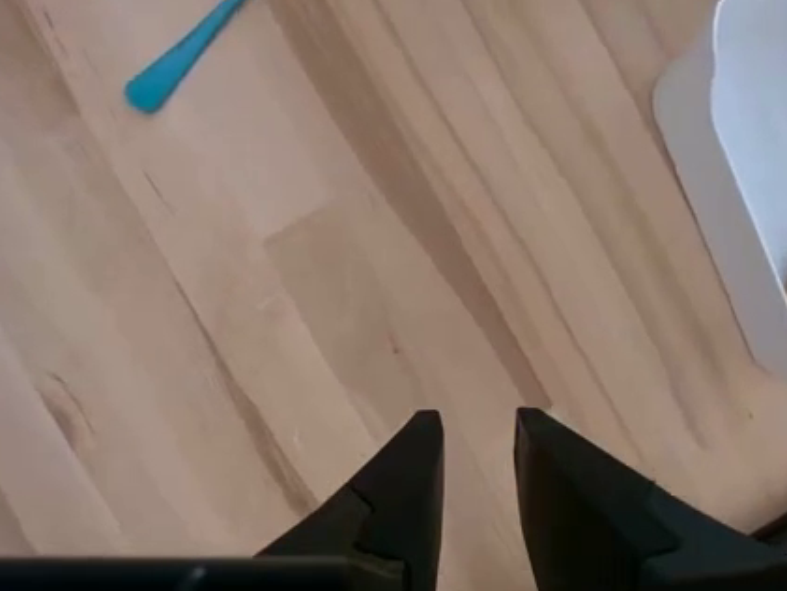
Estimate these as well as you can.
Q: Does the white bin at <765, 96> appear on the left or right relative to the tool tip?
A. right B. left
A: A
Q: Does the blue handle at <152, 88> appear on the left or right relative to the tool tip?
A. right B. left
A: B
Q: Tool frame: the blue handle at <152, 88>'s up/down offset from the tool axis?
A. down 6 cm B. up 6 cm
A: B
